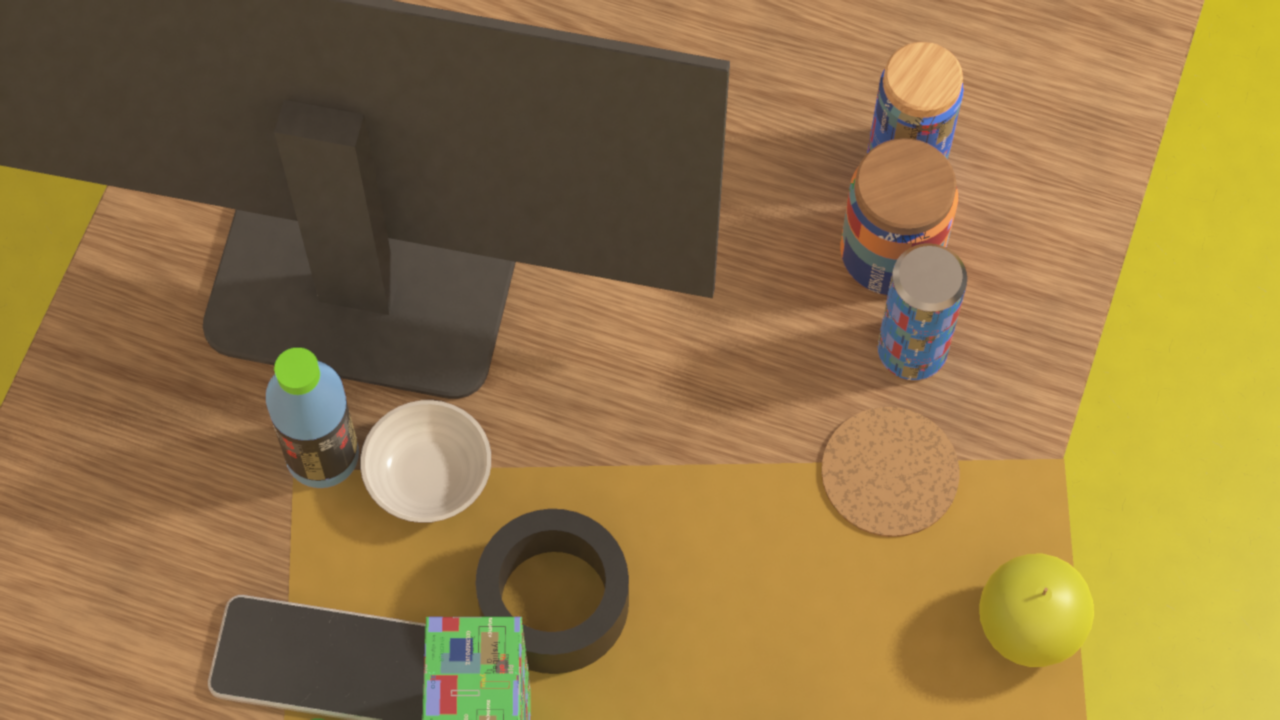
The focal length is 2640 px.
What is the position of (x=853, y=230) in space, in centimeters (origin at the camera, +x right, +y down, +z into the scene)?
(15.8, -9.6, 195.0)

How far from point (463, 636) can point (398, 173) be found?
33.1cm

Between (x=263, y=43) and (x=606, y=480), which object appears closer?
(x=263, y=43)

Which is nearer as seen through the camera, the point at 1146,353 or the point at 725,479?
the point at 725,479

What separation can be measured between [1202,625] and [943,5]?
34.08 inches

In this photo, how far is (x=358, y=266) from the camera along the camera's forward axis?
1920 mm

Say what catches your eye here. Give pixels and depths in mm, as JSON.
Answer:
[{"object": "coaster", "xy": [890, 472], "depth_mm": 1948}, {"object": "monitor", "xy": [377, 162], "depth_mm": 1818}]

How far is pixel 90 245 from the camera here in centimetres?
202.5

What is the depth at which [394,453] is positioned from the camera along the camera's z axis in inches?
76.79

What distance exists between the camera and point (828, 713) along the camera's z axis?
1.879 m

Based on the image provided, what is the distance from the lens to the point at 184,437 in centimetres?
196.2

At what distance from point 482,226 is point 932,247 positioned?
1.051 ft

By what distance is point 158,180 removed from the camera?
191.9cm

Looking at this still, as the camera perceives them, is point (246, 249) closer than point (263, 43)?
No

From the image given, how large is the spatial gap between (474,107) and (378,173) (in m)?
0.144

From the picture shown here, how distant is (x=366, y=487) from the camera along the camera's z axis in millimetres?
1917

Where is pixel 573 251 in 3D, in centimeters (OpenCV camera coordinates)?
(-4.7, -7.7, 188.5)

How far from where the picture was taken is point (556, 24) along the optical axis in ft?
6.899
